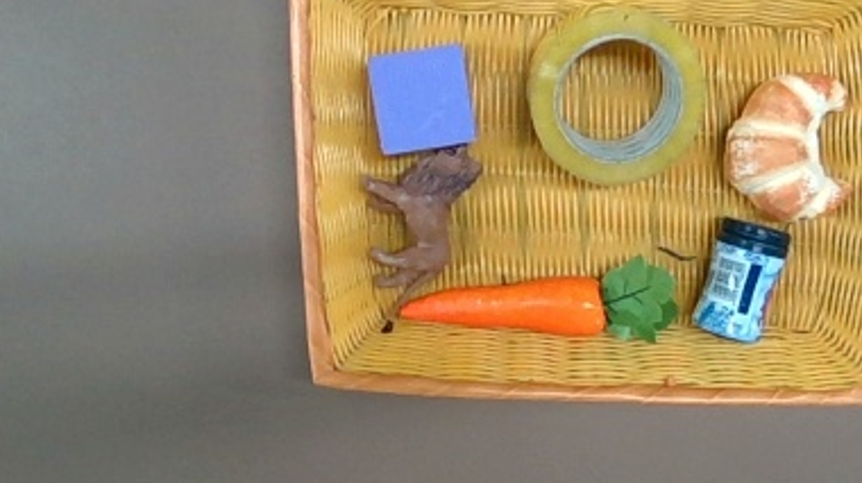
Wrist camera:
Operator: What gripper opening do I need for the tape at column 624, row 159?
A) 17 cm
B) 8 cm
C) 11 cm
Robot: C)
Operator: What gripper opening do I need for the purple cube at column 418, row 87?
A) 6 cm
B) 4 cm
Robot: A)
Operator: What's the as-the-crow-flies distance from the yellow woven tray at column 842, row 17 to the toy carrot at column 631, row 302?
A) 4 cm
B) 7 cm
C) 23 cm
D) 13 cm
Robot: C)
